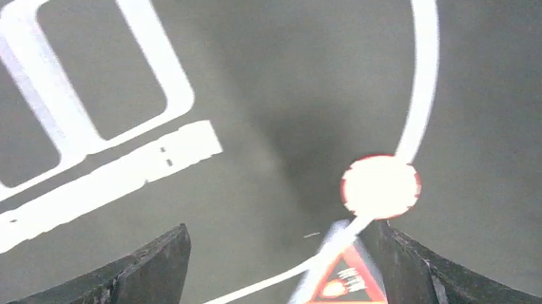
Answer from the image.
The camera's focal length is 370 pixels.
distance from fingertips to the red triangular marker located at <343, 284>: 114 millimetres
